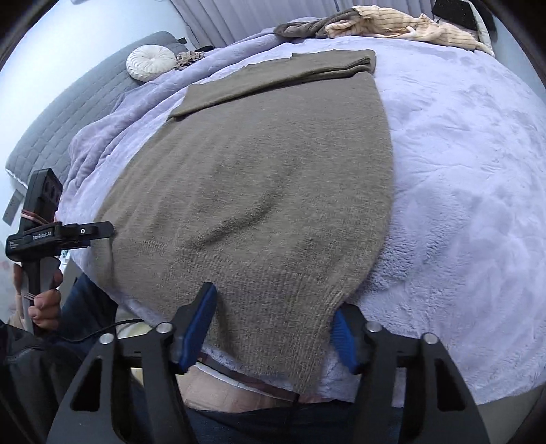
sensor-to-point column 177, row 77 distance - 20 inches
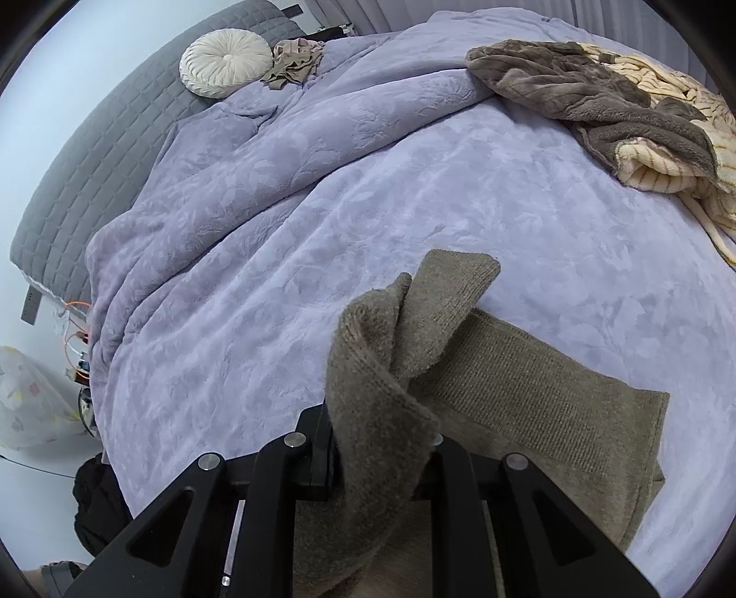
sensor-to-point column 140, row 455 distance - 13 inches
